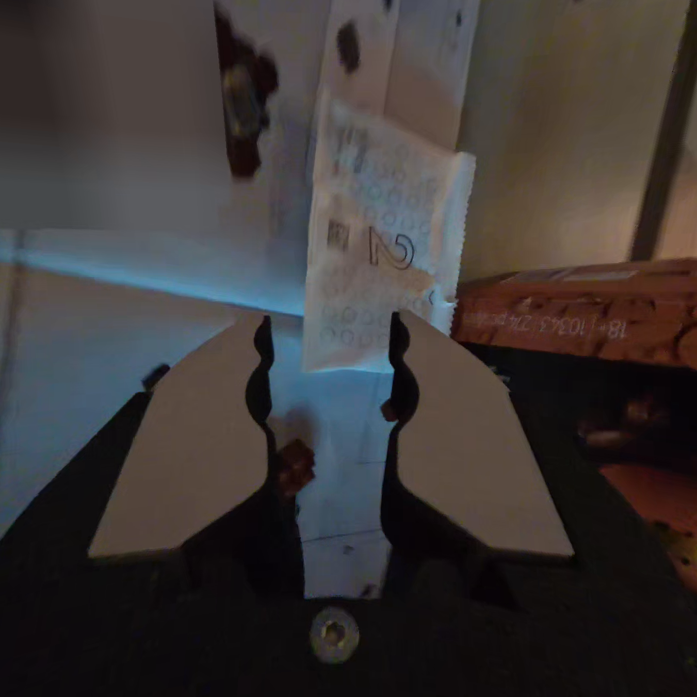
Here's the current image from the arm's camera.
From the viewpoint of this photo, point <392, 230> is 0.181m away.
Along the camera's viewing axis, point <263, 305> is 0.163m out.
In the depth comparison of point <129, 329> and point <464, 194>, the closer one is point <129, 329>.
